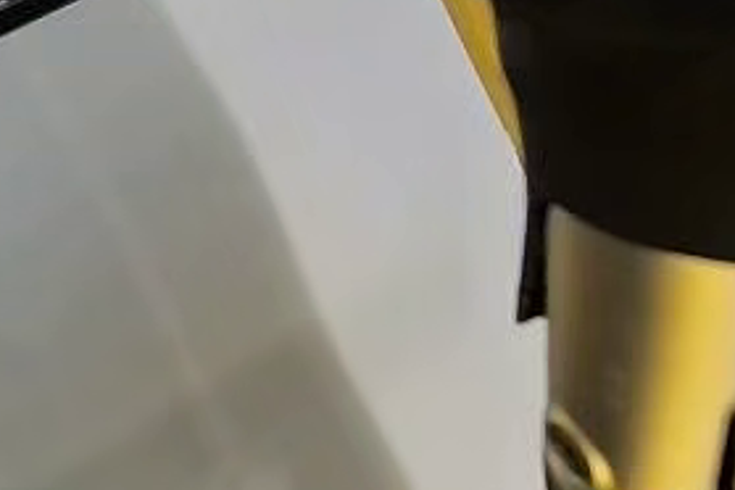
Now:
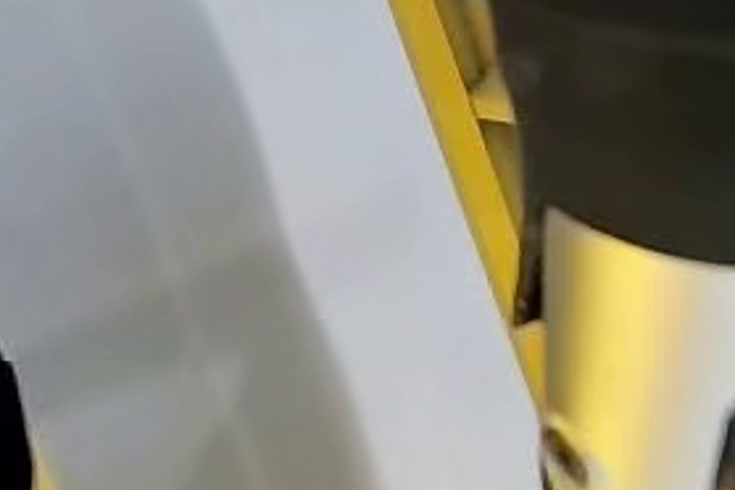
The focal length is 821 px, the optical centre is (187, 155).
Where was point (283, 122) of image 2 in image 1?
[307, 186]
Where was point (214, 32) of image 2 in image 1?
[218, 89]
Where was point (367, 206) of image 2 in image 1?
[415, 276]
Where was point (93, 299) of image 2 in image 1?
[102, 418]
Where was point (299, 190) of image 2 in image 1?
[333, 265]
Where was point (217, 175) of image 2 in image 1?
[236, 255]
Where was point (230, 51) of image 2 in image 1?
[239, 109]
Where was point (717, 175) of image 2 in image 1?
on the gripper
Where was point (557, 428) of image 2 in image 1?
on the gripper
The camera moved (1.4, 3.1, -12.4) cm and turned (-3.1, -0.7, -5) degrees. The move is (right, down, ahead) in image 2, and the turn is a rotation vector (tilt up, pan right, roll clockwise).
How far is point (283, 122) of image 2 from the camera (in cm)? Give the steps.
Same point in image 1: (307, 186)
Lens distortion: small
With the camera's turn undone = (307, 186) rotated by (3.1, 0.7, 5) degrees = (316, 152)
Shift in x = 316 - 283 = 33 px
Pixels from centre = 316 - 187 = 129 px
Depth = (focal length * move right - pixels from centre * move ahead) / shift = (821 * 1.4 - 129 * (-12.4)) / 33 = (1149.4 - (-1599.6)) / 33 = 2749 / 33 = 83.3 cm
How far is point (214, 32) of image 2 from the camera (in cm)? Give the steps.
Same point in image 1: (218, 89)
Lens distortion: small
With the camera's turn undone = (218, 89) rotated by (3.1, 0.7, 5) degrees = (236, 47)
Shift in x = 236 - 214 = 22 px
Pixels from centre = 236 - 187 = 49 px
Depth = (focal length * move right - pixels from centre * move ahead) / shift = (821 * 1.4 - 49 * (-12.4)) / 22 = (1149.4 - (-607.6)) / 22 = 1757 / 22 = 79.9 cm
